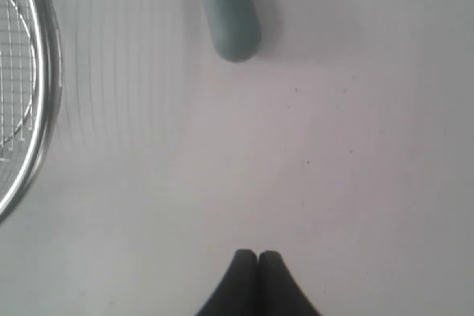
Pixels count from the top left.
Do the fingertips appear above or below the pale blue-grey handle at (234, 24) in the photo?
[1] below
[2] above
1
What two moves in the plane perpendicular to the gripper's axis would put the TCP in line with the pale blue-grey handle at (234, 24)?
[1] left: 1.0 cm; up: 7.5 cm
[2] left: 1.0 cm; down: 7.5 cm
1
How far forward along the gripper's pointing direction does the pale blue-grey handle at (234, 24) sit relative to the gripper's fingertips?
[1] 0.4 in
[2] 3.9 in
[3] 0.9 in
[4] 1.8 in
2
